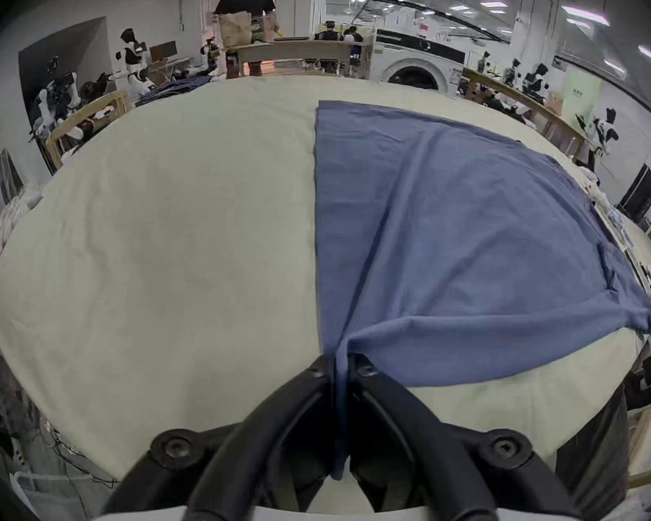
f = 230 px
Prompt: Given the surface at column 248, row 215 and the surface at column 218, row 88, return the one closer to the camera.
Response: The surface at column 248, row 215

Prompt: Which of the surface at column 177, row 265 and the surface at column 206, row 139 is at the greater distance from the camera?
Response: The surface at column 206, row 139

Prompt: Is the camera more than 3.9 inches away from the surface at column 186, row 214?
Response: Yes

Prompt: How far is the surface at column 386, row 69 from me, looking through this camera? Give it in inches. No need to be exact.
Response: Roughly 39 inches

